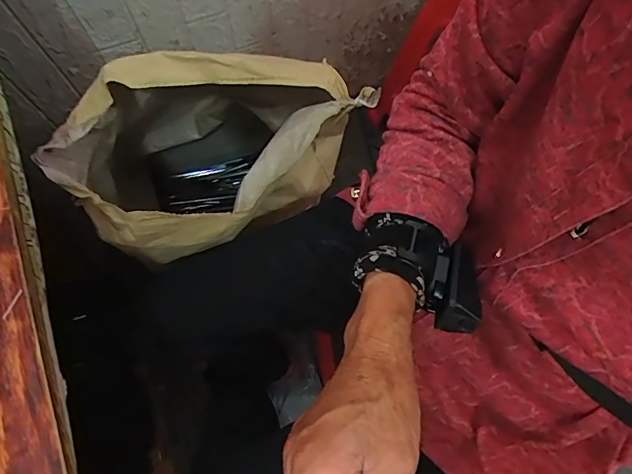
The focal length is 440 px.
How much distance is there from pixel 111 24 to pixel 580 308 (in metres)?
0.840

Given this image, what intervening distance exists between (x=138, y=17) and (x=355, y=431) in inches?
32.33

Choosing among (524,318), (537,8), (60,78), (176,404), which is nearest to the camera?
(537,8)

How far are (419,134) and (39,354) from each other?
303mm

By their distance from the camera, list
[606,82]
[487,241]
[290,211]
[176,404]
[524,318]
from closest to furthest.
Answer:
[606,82]
[524,318]
[487,241]
[290,211]
[176,404]

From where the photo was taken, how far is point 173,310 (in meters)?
0.969

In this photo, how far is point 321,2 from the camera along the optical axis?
910 mm

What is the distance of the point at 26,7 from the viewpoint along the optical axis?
0.685m

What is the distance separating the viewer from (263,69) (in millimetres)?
573

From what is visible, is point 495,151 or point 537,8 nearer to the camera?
point 537,8

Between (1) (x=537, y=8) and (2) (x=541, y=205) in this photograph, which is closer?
(1) (x=537, y=8)

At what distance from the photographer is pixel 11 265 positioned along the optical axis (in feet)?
0.953

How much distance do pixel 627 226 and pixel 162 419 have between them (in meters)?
1.007

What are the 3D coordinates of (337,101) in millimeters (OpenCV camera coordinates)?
(29, -185, 600)

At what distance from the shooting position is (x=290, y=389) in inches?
39.47

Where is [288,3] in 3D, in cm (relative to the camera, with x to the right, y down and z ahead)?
(-5.6, -46.8, 87.8)

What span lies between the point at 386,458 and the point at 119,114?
574 millimetres

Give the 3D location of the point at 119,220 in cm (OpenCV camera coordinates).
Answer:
(-22.7, -1.9, 50.7)

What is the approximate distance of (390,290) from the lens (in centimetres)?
28.6

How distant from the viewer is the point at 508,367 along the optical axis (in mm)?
376

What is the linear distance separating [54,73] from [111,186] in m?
0.249

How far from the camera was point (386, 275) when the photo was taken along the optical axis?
292 mm
